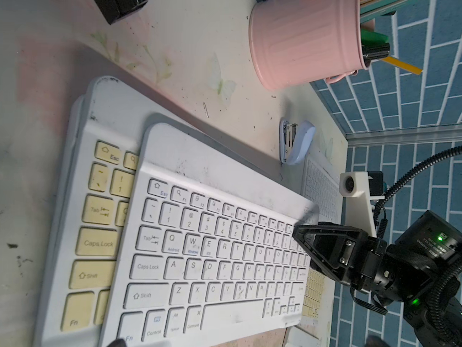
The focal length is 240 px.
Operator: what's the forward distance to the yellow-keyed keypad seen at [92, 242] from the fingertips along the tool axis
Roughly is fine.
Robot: 4 cm
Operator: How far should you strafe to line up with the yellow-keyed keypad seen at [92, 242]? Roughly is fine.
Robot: 8 cm left
